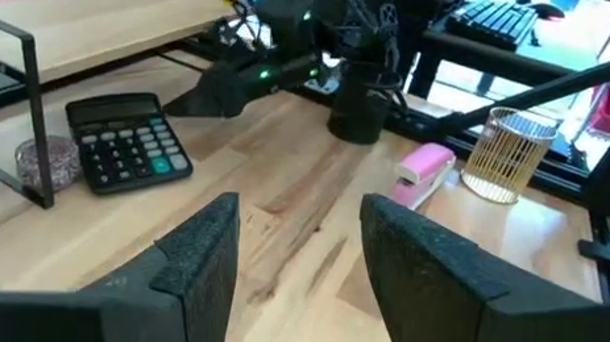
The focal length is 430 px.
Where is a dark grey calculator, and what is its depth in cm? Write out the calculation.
Location: (133, 157)
Opposite edges: (80, 151), (170, 129)
Span in pixels = √((170 - 80)² + (151 - 129)²) = 93 px
Real span ≈ 11.2 cm
Distance = focal length · real span / span in pixels = 430 · 11.2 / 93 = 51.8 cm
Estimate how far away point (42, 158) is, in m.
0.421
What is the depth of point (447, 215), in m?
0.538
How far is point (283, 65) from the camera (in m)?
0.521
